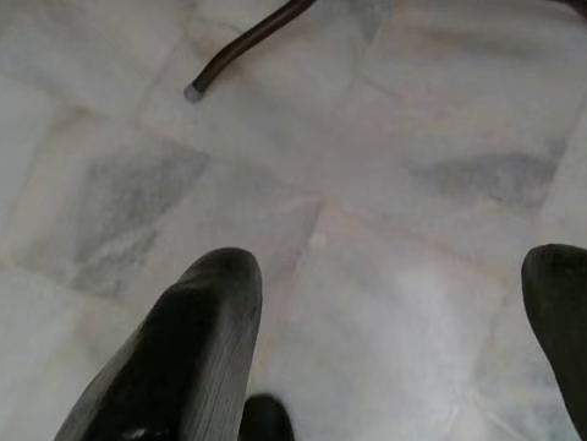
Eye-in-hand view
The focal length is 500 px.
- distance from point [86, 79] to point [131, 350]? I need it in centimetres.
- 87.0 cm.
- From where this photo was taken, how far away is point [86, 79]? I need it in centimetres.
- 84.0 cm.
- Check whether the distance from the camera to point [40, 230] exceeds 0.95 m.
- No.
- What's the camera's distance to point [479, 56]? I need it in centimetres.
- 74.4 cm.
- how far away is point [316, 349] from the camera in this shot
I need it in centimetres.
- 64.9 cm.
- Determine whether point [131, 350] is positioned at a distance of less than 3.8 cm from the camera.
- No.
